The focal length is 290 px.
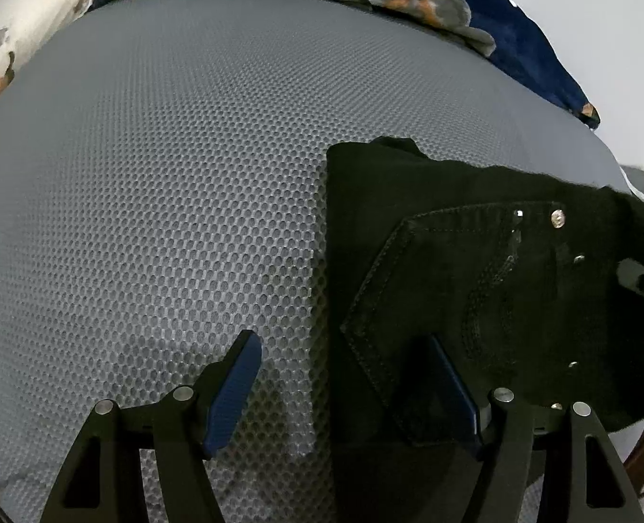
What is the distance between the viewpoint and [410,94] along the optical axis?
23.6 centimetres

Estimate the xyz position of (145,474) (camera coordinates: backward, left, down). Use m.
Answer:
(-0.093, 0.086, 0.101)

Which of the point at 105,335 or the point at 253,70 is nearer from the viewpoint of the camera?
the point at 105,335

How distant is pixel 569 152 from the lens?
0.31 meters

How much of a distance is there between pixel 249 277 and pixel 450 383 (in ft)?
0.34

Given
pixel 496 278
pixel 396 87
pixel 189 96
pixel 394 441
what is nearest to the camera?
pixel 394 441

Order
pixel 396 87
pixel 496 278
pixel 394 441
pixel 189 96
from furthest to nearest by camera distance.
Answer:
pixel 396 87
pixel 189 96
pixel 496 278
pixel 394 441

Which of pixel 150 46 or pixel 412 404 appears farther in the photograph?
pixel 150 46

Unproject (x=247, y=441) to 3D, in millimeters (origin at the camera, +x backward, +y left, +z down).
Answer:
(-115, 36, 83)

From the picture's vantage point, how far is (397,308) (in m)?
0.13

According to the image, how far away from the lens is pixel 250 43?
8.63 inches

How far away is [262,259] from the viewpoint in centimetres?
14.9

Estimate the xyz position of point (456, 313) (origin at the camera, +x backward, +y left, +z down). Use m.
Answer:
(-0.127, -0.063, 0.025)

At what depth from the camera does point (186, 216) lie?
14.9 centimetres

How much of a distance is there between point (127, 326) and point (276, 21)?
325 millimetres

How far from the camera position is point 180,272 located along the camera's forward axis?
13.8 centimetres

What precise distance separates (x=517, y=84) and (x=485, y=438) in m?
0.52

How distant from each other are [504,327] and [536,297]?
29 mm

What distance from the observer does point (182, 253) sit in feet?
0.47

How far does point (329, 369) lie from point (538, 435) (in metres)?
0.09

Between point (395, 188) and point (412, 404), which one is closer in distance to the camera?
point (412, 404)

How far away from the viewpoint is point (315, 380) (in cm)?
13.2
